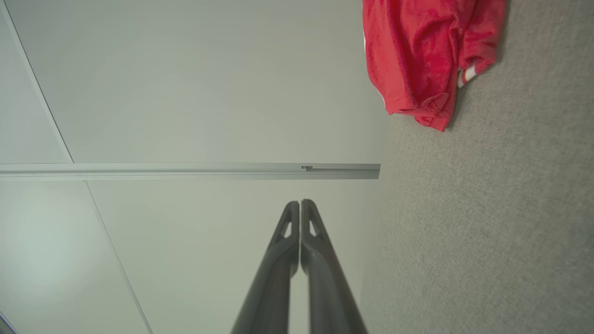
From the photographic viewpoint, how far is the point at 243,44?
606mm

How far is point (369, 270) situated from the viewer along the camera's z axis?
0.448 metres

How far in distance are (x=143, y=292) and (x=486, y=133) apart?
129.0 centimetres

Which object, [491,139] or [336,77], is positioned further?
[336,77]

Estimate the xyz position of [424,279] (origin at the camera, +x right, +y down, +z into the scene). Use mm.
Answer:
(137, 100, 239)

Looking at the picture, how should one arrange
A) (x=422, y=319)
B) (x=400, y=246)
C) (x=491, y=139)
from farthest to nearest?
1. (x=400, y=246)
2. (x=422, y=319)
3. (x=491, y=139)

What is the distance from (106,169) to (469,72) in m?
0.964

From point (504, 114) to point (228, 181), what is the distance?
2.400 ft

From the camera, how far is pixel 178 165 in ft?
2.463

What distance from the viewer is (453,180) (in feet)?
0.656

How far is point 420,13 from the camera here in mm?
174

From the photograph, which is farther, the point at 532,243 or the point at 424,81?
the point at 424,81

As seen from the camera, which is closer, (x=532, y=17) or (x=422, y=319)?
(x=532, y=17)

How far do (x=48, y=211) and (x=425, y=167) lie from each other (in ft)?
4.028

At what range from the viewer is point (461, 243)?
187 millimetres

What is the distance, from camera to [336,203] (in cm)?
81.1

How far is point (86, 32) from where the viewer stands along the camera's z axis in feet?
1.938

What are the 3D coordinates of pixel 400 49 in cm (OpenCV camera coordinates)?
(9.0, -11.7, 19.3)

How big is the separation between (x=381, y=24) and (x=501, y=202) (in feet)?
0.632

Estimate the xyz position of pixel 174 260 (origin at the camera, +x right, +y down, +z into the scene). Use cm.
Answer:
(-49.2, 30.7, 92.6)

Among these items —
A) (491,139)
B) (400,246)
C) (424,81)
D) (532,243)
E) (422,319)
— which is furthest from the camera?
(400,246)

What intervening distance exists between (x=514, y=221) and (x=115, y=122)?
91.3cm

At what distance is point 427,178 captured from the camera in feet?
0.797
